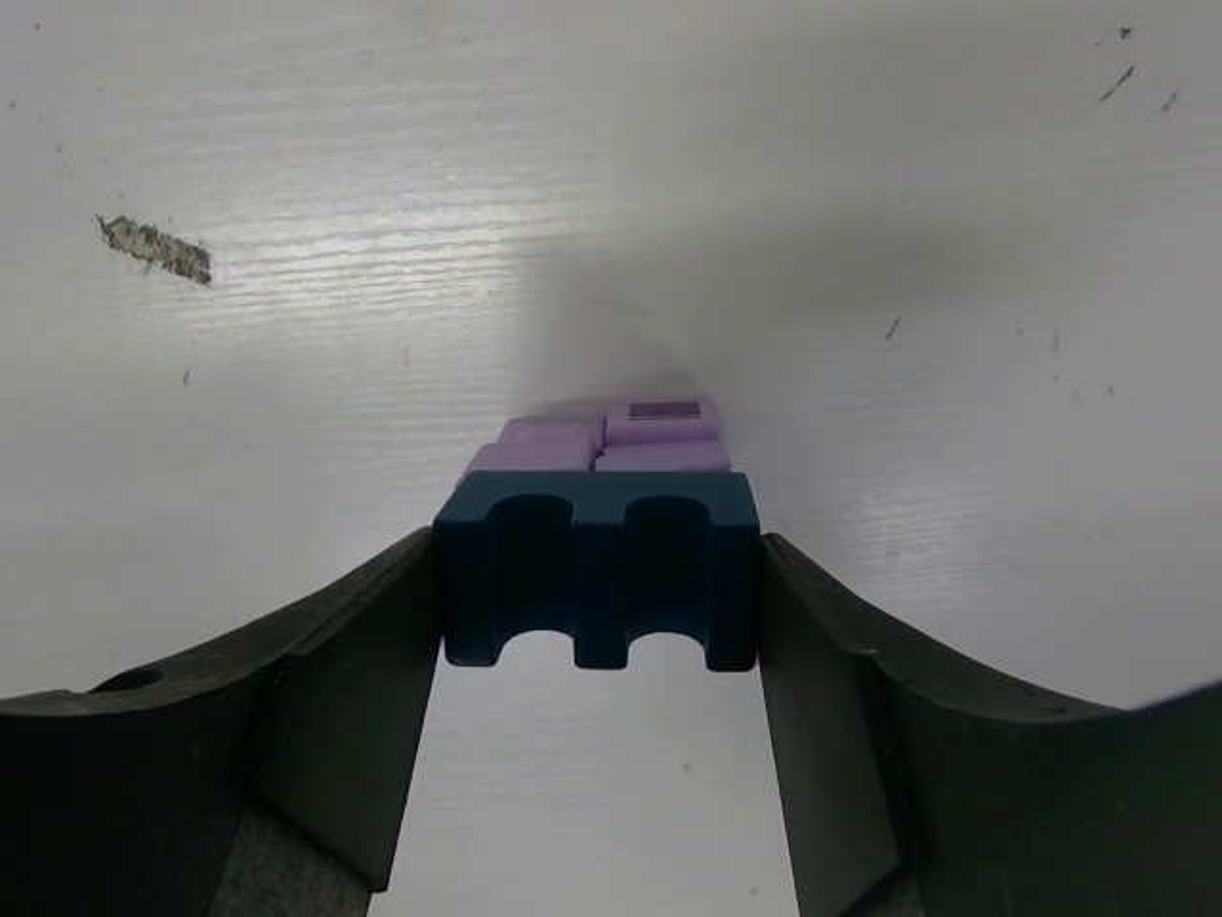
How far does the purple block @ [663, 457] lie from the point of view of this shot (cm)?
17.1 cm.
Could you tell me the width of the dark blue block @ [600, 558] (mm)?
37 mm.
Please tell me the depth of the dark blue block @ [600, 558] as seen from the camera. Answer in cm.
13.4 cm.
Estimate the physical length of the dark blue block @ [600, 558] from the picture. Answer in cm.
5.8 cm.
